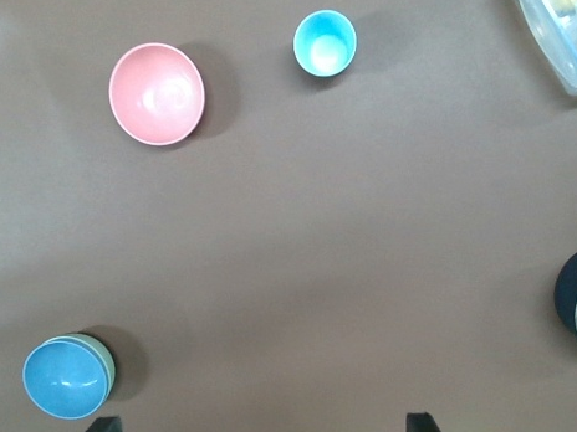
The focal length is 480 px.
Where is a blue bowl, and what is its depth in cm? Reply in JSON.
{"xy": [64, 378], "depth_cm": 78.6}
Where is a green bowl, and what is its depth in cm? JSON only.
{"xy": [106, 361], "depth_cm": 76.6}
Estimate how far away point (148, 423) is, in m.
0.83
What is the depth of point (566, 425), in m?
0.73
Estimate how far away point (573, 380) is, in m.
0.72
